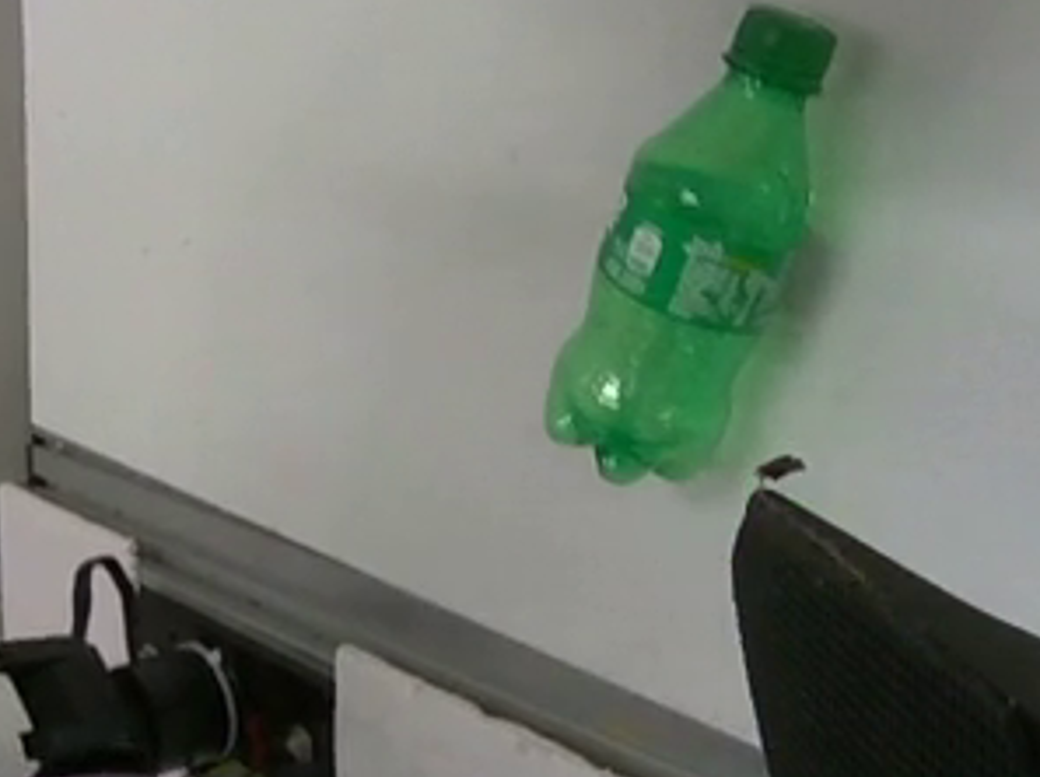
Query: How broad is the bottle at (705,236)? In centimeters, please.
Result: 5.4 cm
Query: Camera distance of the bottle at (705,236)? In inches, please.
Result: 16.5 in
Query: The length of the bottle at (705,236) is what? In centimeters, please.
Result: 16.1 cm
